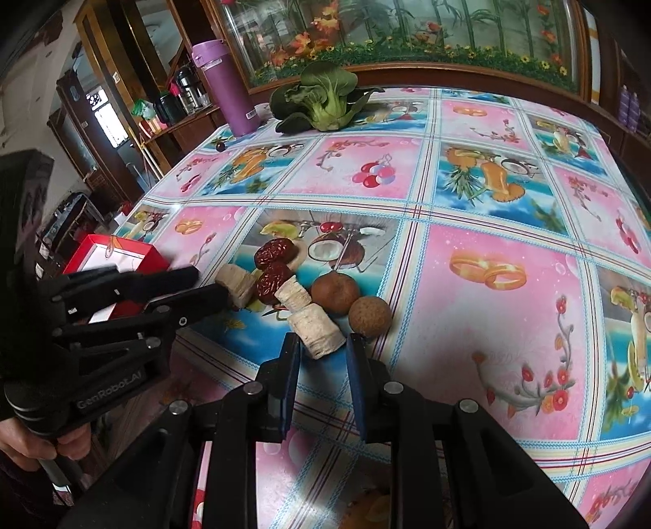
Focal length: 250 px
From where the camera stands, is the beige chunk at 322,337 or the red date at 281,248 closer?
=> beige chunk
Would a 1 cm slot accommodate the round brown fruit at 369,316 widthwise? Yes or no?
=> no
Tell me the distance from the viewpoint to the leafy green vegetable at 326,98. Measure in centimetres. No need to be exact. Leave out the unit.
=> 27
I'd like the distance from the camera to the round brown fruit at 369,316. Measure in centimetres. No need to be exact. Leave out the unit.
=> 12
